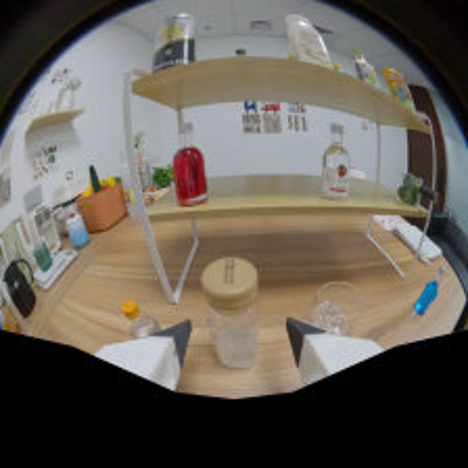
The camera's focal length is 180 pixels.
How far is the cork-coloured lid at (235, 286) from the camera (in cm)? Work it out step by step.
Physical size: about 3.3 cm
Opposite edges: (203, 286), (255, 286)
Apparent size = 255 - 203 = 52 px
Distance = focal length * physical size / apparent size = 180 * 3.3 / 52 = 11.4 cm
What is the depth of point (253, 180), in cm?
31.6
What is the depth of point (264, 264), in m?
0.360
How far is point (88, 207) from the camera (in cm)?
50.6
